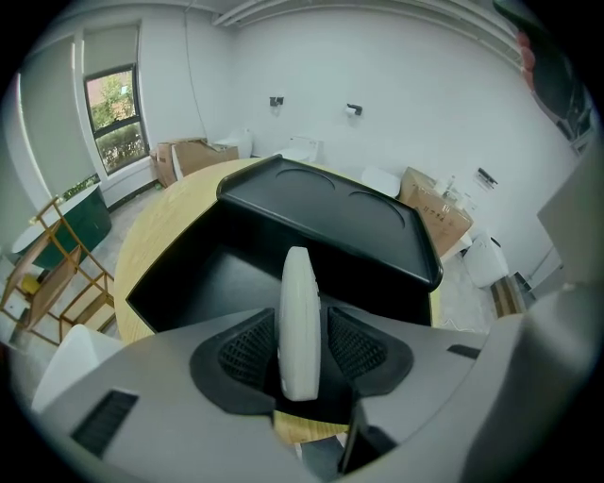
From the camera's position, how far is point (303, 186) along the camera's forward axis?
17.6 cm

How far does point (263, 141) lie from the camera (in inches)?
97.61

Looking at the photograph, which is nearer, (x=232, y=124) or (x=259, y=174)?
(x=259, y=174)

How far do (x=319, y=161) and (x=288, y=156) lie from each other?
0.698 m

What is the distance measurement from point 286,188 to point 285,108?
9.153ft

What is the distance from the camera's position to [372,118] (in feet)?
4.781

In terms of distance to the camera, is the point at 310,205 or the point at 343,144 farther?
the point at 343,144

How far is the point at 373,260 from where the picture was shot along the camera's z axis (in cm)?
11.7

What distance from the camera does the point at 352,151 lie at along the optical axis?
1867 millimetres

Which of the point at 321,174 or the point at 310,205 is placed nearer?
the point at 310,205

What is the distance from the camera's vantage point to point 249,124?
2.362 m

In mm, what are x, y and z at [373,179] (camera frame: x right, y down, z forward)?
(716, -620, 1304)

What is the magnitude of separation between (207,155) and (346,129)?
1.913 m

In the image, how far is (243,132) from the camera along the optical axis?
91.47 inches

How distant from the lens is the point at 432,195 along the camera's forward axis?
0.882 meters

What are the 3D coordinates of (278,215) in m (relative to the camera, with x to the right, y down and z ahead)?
(-0.022, -0.023, 0.131)

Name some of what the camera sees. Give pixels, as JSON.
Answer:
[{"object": "white remote control", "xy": [299, 322]}, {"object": "container", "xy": [204, 270]}]

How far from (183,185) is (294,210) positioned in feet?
1.069
